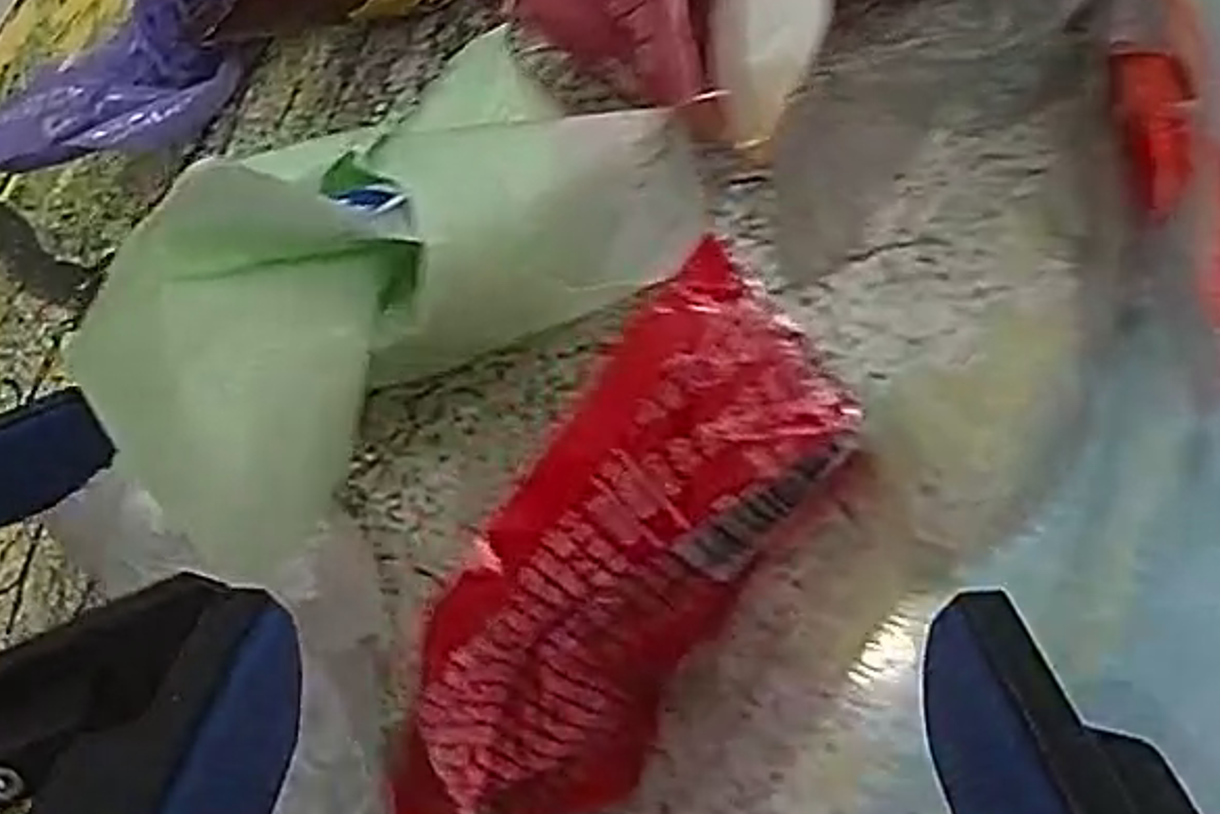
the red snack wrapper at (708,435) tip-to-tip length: 6.3 centimeters
